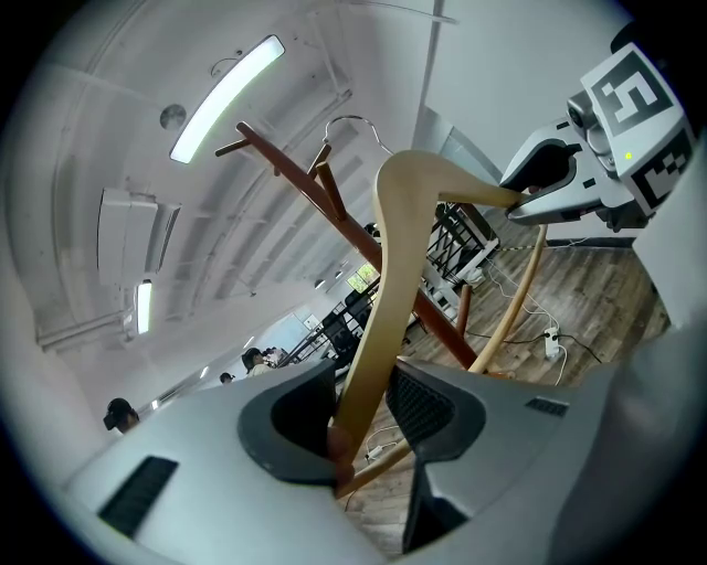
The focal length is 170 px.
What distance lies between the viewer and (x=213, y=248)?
7.660 feet

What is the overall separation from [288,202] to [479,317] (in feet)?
13.005

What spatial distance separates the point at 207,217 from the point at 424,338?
360.5 cm

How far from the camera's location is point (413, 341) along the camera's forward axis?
2.339 m

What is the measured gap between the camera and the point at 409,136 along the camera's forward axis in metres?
1.964

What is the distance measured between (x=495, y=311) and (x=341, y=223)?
1910 millimetres

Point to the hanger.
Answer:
(403, 255)

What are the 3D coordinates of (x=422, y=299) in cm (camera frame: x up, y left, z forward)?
(-3.1, -10.7, 25.7)

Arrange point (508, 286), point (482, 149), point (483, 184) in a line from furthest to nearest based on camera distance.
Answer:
1. point (508, 286)
2. point (482, 149)
3. point (483, 184)

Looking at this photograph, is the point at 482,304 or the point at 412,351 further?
the point at 412,351

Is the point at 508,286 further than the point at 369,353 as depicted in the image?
Yes

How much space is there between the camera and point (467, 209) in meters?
2.363

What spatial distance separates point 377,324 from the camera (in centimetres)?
9.7

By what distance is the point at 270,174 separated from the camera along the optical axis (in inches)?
84.92

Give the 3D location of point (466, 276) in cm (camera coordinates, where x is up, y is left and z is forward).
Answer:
(5.7, -165.3, 222.6)

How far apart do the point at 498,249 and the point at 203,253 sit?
4.908 metres

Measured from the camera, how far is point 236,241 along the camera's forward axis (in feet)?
9.811

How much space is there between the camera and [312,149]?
8.612ft
